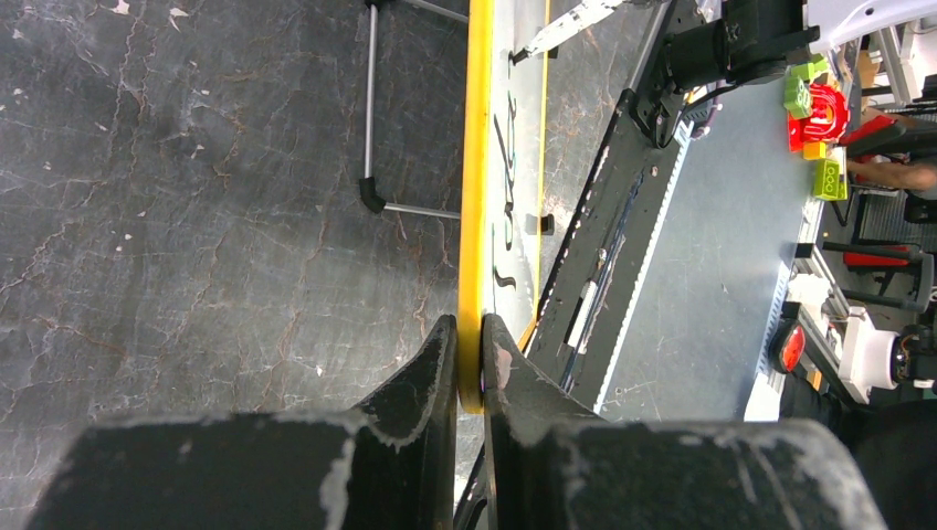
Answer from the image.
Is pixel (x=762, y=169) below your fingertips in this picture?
no
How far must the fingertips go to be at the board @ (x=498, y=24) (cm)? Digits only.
9.1
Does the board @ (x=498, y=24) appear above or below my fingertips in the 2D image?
above
